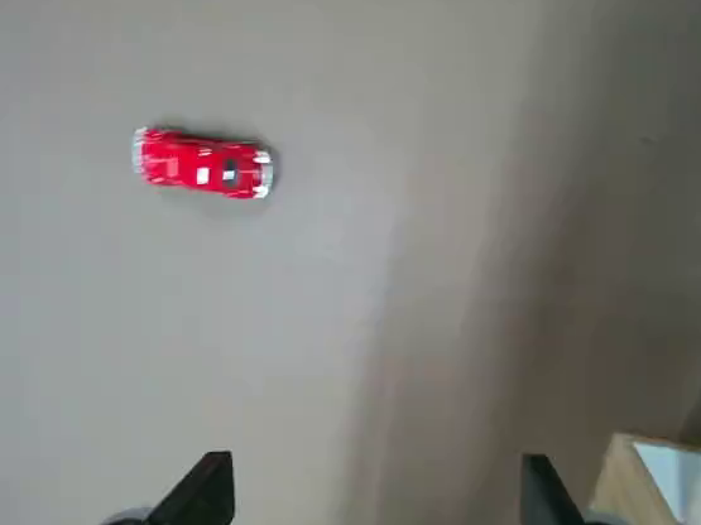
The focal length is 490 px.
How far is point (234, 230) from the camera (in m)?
0.44
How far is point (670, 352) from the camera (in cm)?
43.5
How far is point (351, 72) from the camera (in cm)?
38.6
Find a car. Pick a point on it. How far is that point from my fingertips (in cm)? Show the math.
Where the fingertips would meet: pixel (380, 461), depth ≈ 15.6 cm
Car: pixel (202, 163), depth ≈ 39.1 cm
Ahead = object depth − fingertip depth = 39.1 − 15.6 = 23.5 cm
Right of the fingertips ≈ -15.5 cm
Down from the fingertips ≈ -16.2 cm
Straight-line distance = √(ahead² + right² + down²) = √(23.5² + (-15.5)² + (-16.2)²) = 32.5 cm
